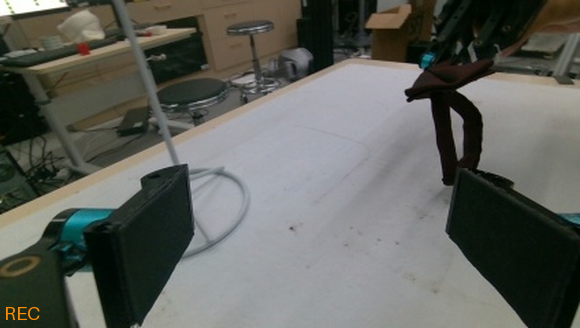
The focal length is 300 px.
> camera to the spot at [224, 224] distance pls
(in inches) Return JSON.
{"value_in": 11.0}
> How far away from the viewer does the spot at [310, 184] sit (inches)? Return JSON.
{"value_in": 12.6}
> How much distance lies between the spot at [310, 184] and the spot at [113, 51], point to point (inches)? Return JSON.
{"value_in": 51.1}
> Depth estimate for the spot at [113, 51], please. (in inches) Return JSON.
{"value_in": 49.0}
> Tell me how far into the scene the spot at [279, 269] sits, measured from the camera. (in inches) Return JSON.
{"value_in": 9.1}
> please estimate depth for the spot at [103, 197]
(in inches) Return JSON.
{"value_in": 13.2}
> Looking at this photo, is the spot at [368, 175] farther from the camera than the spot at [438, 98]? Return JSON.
{"value": true}
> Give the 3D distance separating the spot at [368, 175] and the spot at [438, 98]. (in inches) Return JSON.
{"value_in": 4.7}
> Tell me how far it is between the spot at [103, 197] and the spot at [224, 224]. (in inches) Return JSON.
{"value_in": 6.4}
